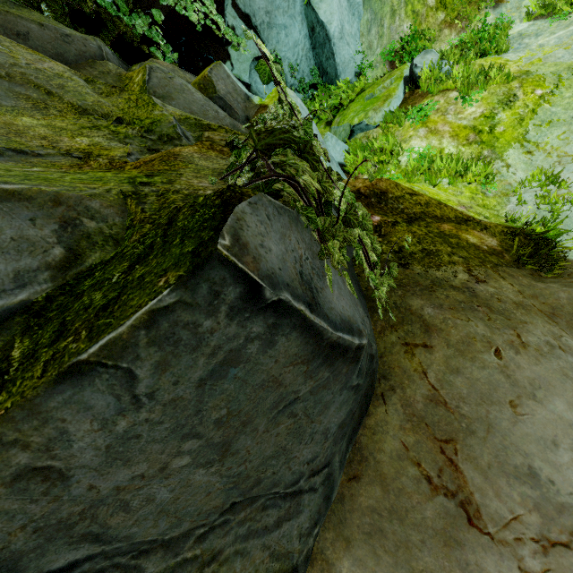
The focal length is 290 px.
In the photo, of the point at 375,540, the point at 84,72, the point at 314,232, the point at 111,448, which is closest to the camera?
the point at 111,448

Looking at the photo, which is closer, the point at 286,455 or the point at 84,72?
the point at 286,455

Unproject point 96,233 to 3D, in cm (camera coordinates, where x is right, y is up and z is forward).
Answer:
(-75, 21, 113)

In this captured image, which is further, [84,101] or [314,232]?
[84,101]

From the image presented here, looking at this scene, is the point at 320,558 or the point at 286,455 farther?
the point at 320,558

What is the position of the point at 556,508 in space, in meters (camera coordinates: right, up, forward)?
(2.11, -1.73, 2.24)

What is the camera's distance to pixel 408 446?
2.23 metres

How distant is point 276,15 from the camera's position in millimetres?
9508

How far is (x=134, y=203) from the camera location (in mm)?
1212

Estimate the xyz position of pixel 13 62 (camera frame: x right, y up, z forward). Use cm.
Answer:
(-254, 209, 267)

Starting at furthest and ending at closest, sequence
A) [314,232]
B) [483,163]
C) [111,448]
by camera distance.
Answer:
[483,163] > [314,232] > [111,448]

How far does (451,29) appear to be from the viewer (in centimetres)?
826

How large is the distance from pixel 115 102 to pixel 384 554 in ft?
15.6

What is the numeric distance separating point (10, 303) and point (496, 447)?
3.17 m

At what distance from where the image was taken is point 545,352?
2.66m

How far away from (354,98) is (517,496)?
9.64 meters

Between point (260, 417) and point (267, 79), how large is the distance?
2478 mm

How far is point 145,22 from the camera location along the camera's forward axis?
6121 mm

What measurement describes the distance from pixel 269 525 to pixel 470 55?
32.8 feet

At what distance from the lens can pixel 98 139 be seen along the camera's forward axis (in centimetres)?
242

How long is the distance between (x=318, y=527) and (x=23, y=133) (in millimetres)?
3468

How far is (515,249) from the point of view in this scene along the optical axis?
4.07 meters

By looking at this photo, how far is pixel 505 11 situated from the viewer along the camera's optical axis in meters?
7.59
